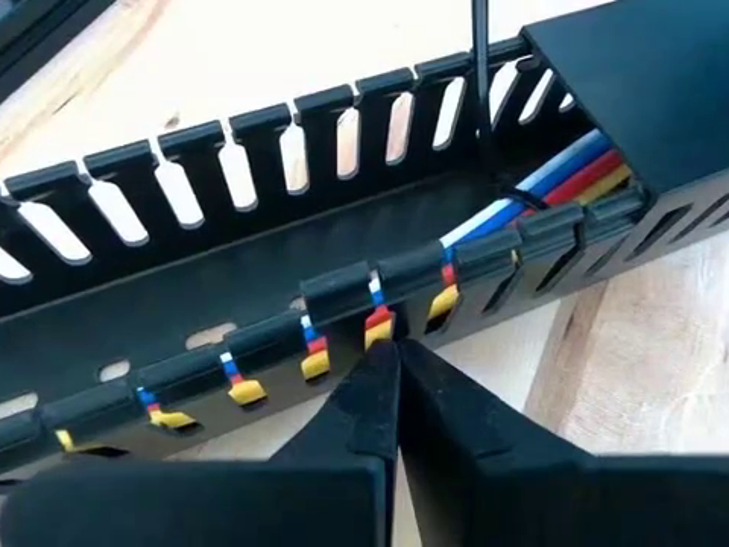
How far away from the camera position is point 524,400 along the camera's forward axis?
123mm

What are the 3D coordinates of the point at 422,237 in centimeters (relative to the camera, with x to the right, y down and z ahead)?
(1.6, -1.0, 13.9)

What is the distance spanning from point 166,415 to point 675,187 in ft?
0.35

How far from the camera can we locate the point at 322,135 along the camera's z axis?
122 millimetres

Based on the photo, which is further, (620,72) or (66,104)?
(66,104)

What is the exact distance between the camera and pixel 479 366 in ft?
0.41

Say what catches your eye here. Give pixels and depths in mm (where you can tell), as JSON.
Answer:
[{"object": "slotted black cable duct", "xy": [216, 181]}, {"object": "flat black cover strip", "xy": [697, 91], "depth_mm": 107}]

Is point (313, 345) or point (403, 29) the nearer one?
point (313, 345)

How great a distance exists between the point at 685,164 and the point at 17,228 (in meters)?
0.14

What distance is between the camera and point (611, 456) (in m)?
0.04

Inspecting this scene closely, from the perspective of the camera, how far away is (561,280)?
11.7 cm

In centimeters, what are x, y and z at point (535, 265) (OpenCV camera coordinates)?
(3.5, -0.2, 10.1)

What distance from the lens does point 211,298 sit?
5.06 inches

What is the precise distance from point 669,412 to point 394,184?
0.308ft

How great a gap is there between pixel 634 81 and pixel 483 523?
9.9cm

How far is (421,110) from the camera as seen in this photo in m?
0.13

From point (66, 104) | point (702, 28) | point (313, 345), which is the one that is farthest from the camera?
point (66, 104)

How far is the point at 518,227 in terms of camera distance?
9.6 centimetres
